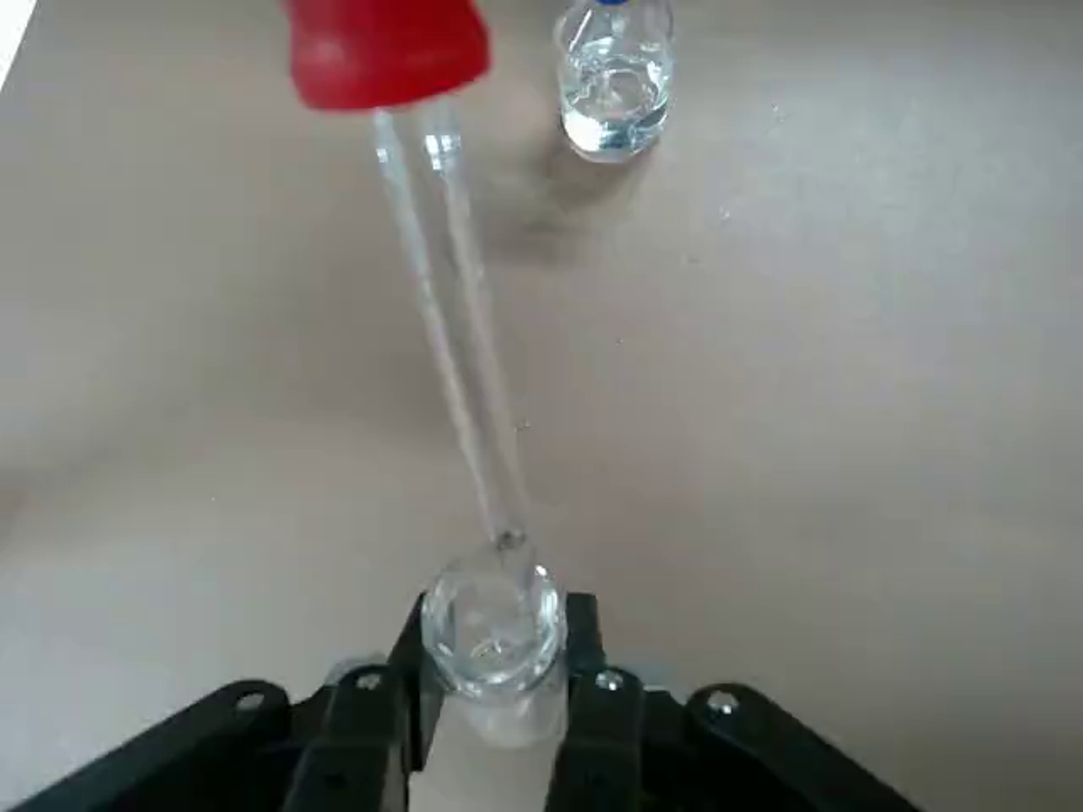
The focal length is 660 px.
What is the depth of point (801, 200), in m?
0.335
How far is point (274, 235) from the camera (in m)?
0.365
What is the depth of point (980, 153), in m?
0.331
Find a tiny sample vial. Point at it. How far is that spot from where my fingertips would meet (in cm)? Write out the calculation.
Where the fingertips would meet: pixel (509, 628), depth ~ 15.6 cm
Tiny sample vial: pixel (615, 43), depth ~ 31.1 cm
Ahead = object depth - fingertip depth = 31.1 - 15.6 = 15.5 cm
Right of the fingertips ~ 4.2 cm
Down from the fingertips ~ -22.8 cm
Total distance = sqrt(ahead**2 + right**2 + down**2) = sqrt(15.5**2 + 4.2**2 + (-22.8)**2) = 27.9 cm
